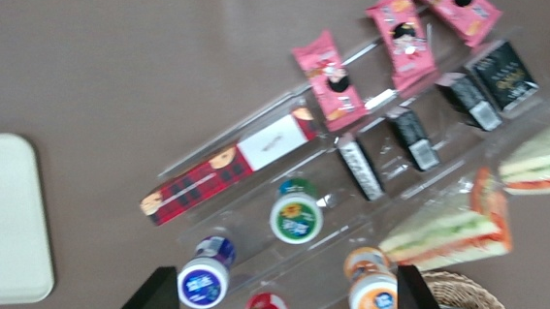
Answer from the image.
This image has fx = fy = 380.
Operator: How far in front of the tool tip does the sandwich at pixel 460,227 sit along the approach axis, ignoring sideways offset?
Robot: around 0.184 m
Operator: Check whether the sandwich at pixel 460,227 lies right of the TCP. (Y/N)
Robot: Y
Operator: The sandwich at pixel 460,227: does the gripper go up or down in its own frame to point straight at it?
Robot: down
